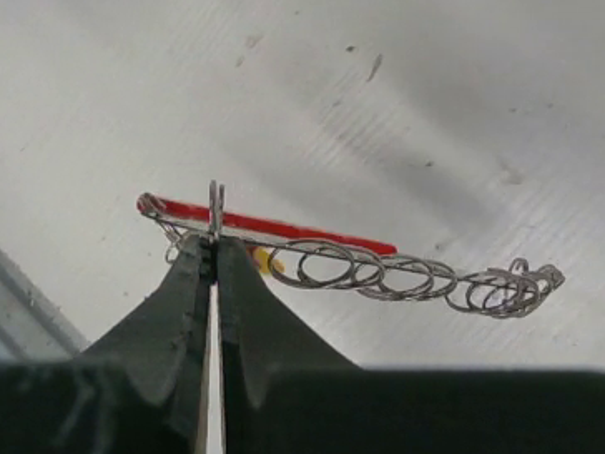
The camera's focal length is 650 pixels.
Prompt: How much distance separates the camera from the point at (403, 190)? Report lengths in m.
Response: ~0.343 m

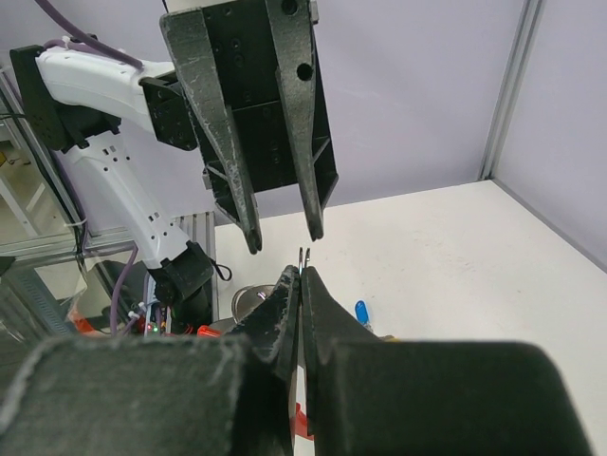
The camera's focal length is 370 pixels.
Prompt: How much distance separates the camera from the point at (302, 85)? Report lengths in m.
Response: ~0.174 m

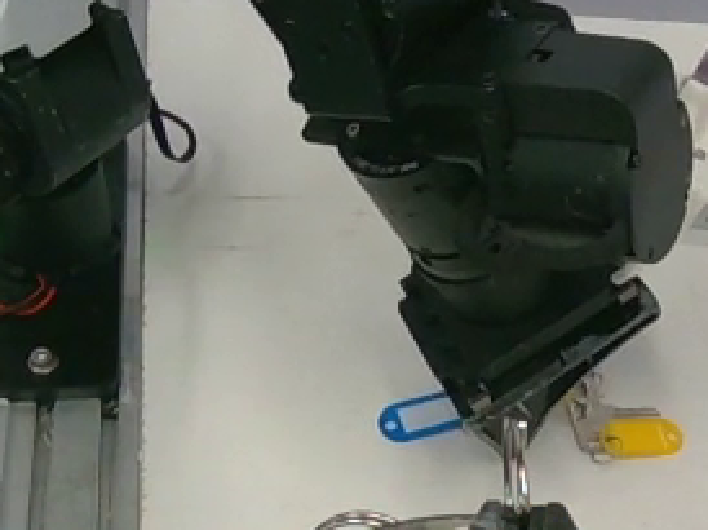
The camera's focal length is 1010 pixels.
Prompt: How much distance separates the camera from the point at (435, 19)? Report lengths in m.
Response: ~0.322 m

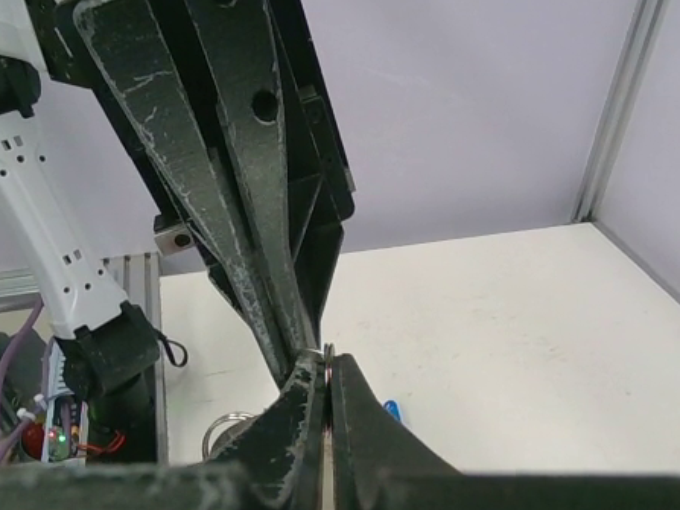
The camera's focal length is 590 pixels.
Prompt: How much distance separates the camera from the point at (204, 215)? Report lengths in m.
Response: ~0.167 m

